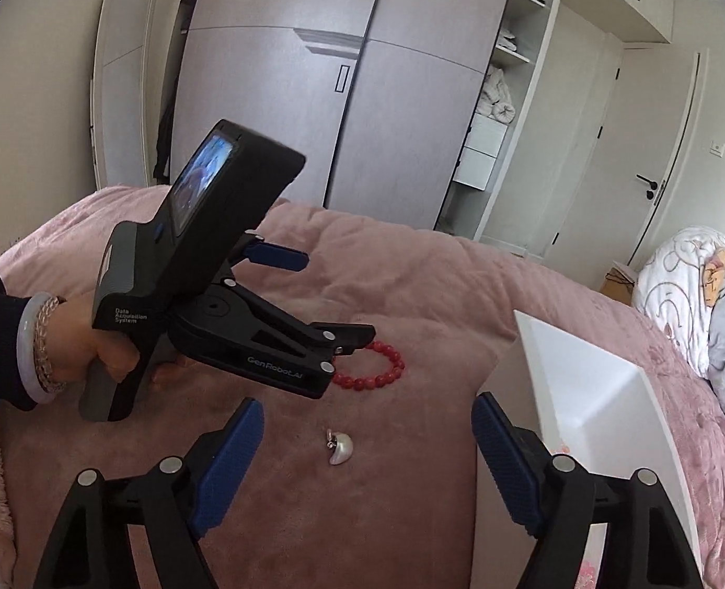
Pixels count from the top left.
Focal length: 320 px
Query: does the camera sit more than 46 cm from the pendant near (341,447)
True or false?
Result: False.
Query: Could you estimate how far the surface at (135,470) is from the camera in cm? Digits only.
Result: 15.0
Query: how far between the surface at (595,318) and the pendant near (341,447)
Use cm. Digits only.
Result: 48.7
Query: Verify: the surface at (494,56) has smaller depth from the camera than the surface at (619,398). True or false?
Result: False.
